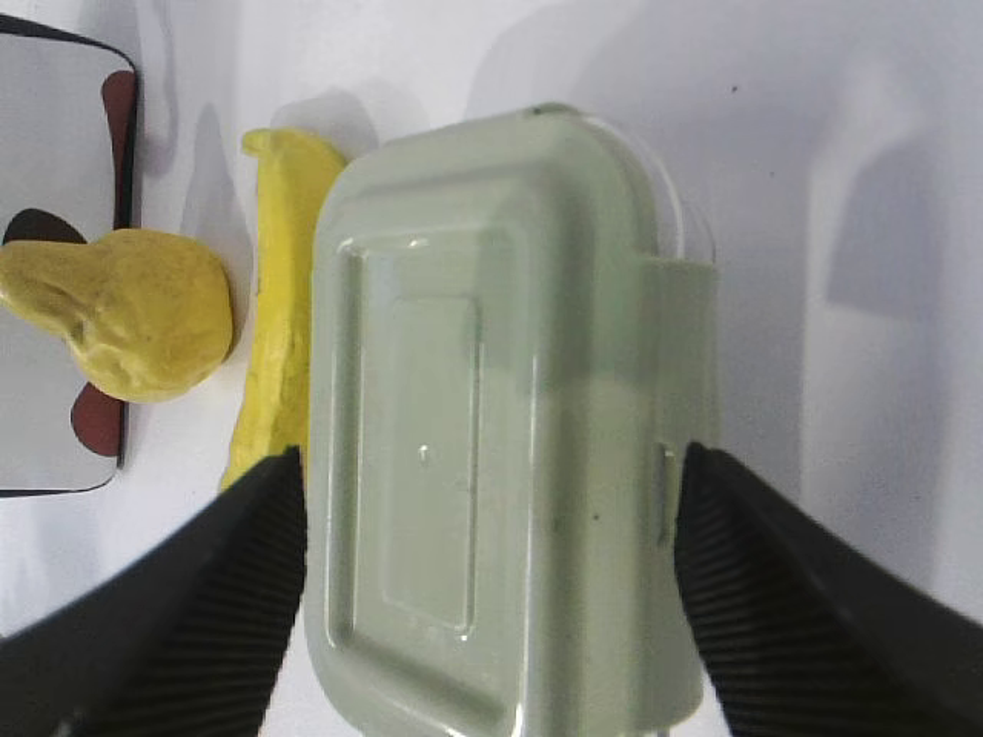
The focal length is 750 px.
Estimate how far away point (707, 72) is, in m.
0.183
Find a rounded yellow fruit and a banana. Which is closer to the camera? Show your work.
Rounded yellow fruit: at (139, 306), depth: about 30.1 cm
Banana: at (298, 161), depth: about 25.7 cm
Depths: 25.7 < 30.1
Closer: banana
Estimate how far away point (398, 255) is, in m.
0.168
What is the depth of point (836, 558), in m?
0.085
